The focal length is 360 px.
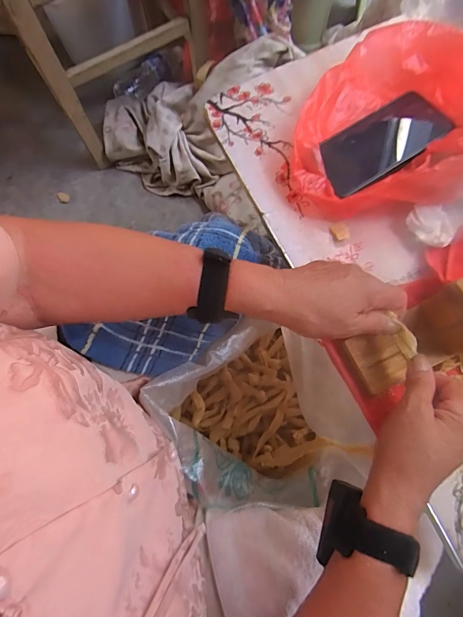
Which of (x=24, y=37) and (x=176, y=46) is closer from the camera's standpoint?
(x=24, y=37)

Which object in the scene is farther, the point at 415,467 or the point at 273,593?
the point at 273,593

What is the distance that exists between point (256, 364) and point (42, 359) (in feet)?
1.556

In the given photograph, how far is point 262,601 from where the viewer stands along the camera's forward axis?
12.33 inches

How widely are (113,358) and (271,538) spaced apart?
0.260 metres

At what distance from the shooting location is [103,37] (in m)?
1.114

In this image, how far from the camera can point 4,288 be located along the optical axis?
24.7 centimetres

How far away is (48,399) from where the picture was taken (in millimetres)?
205

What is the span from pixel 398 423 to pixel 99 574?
0.222 metres

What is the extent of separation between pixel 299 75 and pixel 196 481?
20.32 inches

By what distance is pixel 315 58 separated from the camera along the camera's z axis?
0.483 meters

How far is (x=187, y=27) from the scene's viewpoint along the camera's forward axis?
2.798 ft

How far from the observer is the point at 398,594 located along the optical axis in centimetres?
22.0

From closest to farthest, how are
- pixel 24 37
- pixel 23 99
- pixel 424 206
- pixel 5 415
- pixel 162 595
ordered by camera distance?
pixel 5 415 < pixel 162 595 < pixel 424 206 < pixel 24 37 < pixel 23 99

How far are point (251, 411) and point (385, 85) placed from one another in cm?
50.3

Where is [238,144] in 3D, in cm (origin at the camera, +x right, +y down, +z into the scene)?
(1.1, -19.6, 45.9)

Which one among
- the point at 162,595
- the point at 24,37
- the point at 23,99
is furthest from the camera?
the point at 23,99

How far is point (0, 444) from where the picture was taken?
169 mm

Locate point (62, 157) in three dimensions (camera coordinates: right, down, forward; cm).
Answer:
(-47.1, -41.3, 107.0)

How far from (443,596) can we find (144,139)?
1.302 metres

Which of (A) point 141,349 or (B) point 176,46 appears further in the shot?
(B) point 176,46

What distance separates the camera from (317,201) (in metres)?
0.404

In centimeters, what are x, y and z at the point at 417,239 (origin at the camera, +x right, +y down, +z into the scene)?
(20.6, -7.4, 39.7)
